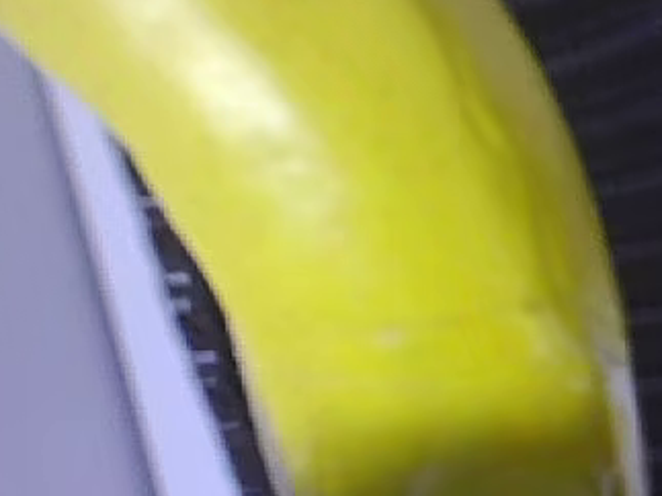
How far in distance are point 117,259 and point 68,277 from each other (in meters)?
0.039

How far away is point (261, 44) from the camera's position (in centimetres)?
8.3

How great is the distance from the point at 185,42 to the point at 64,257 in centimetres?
44.1

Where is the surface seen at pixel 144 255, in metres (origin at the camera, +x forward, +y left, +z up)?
(0.467, 0.082, -0.004)

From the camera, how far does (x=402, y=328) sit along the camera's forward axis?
3.38 inches

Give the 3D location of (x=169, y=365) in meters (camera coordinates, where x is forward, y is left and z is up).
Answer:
(0.466, 0.072, -0.053)

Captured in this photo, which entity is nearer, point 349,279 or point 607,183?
point 349,279

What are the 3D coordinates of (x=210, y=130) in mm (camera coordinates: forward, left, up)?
(87, 10, 10)

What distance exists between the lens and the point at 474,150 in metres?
0.082

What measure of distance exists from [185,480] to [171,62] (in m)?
0.400

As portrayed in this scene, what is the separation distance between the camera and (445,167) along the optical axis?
8.3 cm

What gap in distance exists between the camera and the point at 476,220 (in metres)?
0.083

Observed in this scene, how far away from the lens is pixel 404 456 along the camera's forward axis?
0.089 m

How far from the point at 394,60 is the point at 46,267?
0.460 m

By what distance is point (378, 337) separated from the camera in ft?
0.284

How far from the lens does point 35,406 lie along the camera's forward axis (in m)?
0.527

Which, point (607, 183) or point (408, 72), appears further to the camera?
point (607, 183)

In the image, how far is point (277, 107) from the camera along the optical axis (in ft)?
0.274

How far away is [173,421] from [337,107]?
1.314ft
